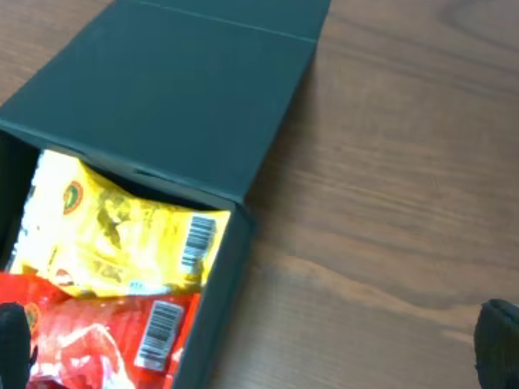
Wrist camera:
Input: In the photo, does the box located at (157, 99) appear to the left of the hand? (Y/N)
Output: Y
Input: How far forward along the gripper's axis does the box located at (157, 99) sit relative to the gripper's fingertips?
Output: The box located at (157, 99): 10.5 inches.
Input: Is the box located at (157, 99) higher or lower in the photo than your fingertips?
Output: In the photo, the box located at (157, 99) appears higher than the fingertips.
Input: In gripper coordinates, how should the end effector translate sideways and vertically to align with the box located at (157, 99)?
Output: You'd move 2.7 inches to the left and 1.0 inches down.
